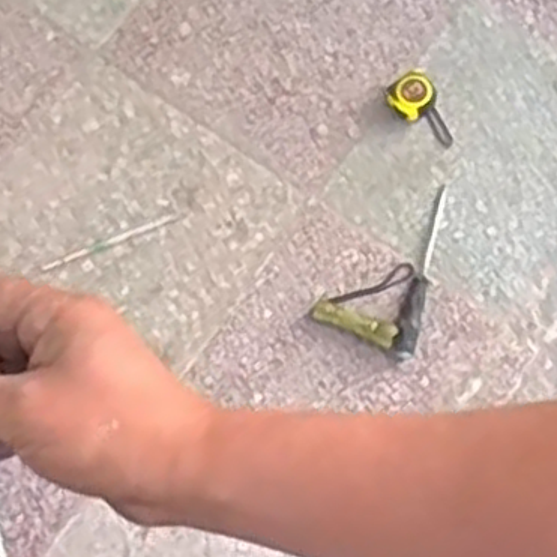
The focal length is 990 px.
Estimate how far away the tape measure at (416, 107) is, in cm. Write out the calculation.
Edge pixels: (391, 82), (453, 144)
True size across the view ≈ 12.8 cm
Size in the image = √((453 − 391)² + (144 − 82)²) = 88 px
Distance = focal length × true size ÷ size in the image = 990 × 12.8 ÷ 88 = 144.0 cm
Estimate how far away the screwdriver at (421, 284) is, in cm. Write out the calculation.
Edge pixels: (439, 189), (405, 361)
True size across the view ≈ 24.6 cm
Size in the image = √((439 − 405)² + (361 − 189)²) = 175 px
Distance = focal length × true size ÷ size in the image = 990 × 24.6 ÷ 175 = 139.2 cm
